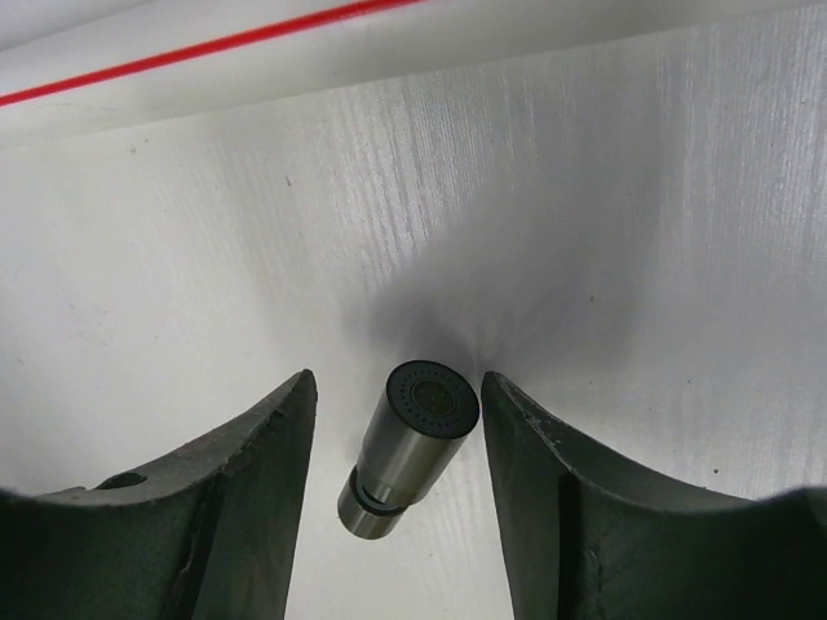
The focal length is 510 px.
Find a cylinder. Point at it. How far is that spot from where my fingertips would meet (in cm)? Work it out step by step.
Where the fingertips would meet: pixel (400, 383), depth ≈ 14.9 cm
Cylinder: pixel (427, 413), depth ≈ 13.4 cm
Ahead = object depth − fingertip depth = 13.4 − 14.9 = -1.5 cm
Right of the fingertips ≈ 0.7 cm
Down from the fingertips ≈ 0.6 cm
Straight-line distance = √(ahead² + right² + down²) = √((-1.5)² + 0.7² + 0.6²) = 1.8 cm
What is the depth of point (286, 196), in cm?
14.6
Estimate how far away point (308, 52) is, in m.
0.108
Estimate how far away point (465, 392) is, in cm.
14.4
